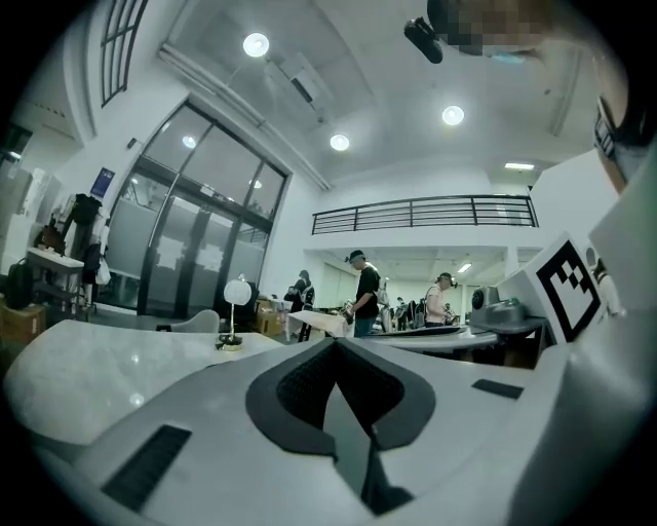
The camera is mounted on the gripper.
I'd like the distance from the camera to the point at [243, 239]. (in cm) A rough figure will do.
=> 343 centimetres
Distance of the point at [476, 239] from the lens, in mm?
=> 2507 millimetres
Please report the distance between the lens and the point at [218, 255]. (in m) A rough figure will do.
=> 2.91 metres
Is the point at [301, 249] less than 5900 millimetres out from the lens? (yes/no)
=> yes
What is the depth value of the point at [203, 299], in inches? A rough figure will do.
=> 104 inches
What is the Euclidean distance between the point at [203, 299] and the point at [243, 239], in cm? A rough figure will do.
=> 162 centimetres
